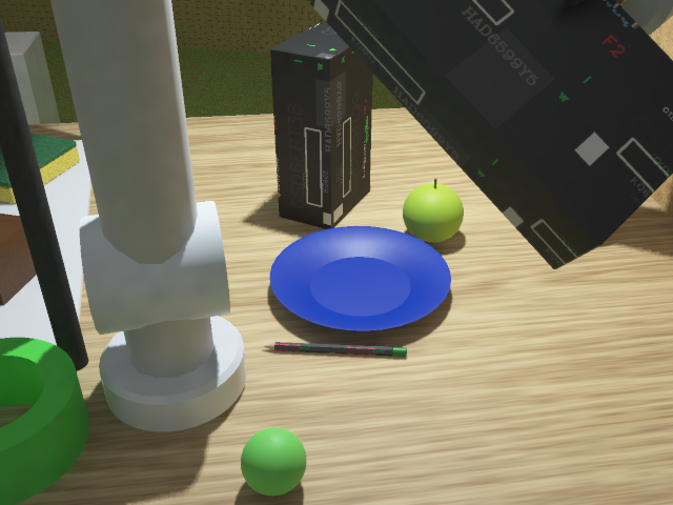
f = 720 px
(1) checking depth order, the surface at (659, 239) or the pencil at (338, 348) nearer the camera?
(A) the surface at (659, 239) (B) the pencil at (338, 348)
Solution: B
(2) i need the depth for the plate at (360, 278)
(A) 67 cm (B) 32 cm
Solution: A
(3) The surface at (144, 168) — depth?
(A) 42 cm (B) 10 cm (C) 20 cm (D) 87 cm
Solution: A
(4) Find the distance between the surface at (231, 362) and the camera.
(A) 53 cm (B) 93 cm (C) 30 cm
Solution: A
